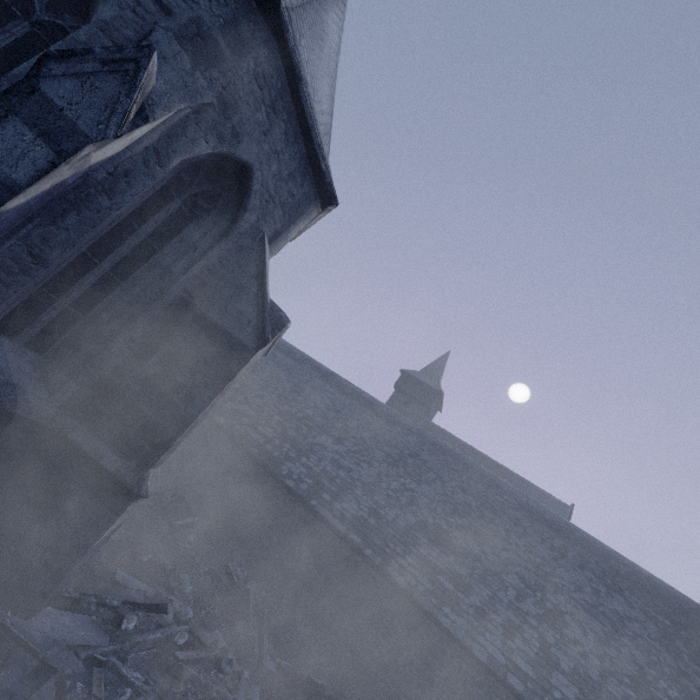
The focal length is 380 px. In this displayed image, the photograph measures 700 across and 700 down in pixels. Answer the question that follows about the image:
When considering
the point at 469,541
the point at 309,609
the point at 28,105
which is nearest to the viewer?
the point at 28,105

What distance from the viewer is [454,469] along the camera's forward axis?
1832cm

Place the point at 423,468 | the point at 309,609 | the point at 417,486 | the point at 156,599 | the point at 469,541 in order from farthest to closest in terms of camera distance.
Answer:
the point at 423,468 → the point at 417,486 → the point at 469,541 → the point at 309,609 → the point at 156,599

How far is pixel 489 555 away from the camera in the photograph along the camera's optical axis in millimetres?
13936

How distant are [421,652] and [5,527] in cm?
1104

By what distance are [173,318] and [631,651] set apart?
16.6 m

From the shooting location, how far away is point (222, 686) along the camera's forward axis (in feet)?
19.9

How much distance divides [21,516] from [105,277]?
3.07 meters

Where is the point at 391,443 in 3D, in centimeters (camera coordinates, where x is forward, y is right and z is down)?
(1861, 202, 457)

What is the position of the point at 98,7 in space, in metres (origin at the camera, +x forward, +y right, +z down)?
(3.53, -2.43, -3.31)

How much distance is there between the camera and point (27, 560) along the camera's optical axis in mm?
4431

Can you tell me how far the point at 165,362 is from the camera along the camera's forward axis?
5323 millimetres

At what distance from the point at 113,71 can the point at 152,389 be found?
3726 millimetres

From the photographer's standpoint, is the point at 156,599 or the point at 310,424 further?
the point at 310,424

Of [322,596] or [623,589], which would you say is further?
[623,589]

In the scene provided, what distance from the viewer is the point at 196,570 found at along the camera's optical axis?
992 centimetres

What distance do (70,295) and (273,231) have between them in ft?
9.82

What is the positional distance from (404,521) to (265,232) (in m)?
12.0

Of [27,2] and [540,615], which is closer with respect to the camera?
[27,2]

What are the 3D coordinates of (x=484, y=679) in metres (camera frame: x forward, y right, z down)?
(10.43, 3.62, 8.88)

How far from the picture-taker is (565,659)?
445 inches

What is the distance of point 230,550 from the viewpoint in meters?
12.5

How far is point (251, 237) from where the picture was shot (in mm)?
5819
